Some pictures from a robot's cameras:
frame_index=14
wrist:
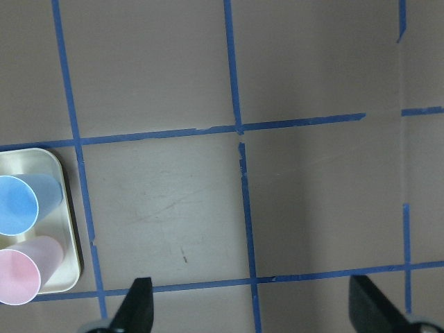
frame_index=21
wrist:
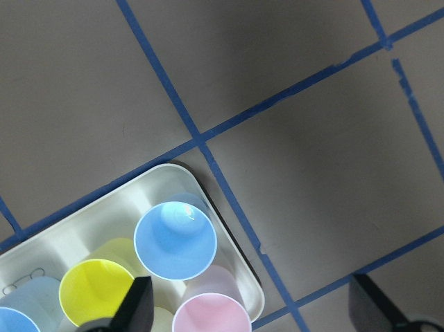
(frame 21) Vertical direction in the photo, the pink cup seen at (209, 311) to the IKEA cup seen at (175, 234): up.
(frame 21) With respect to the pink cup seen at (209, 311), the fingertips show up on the right side of the frame.
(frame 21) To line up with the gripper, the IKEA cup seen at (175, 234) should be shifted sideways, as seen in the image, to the right.
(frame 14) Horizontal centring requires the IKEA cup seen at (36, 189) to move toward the right.
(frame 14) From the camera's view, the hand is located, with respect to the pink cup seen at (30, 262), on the right.
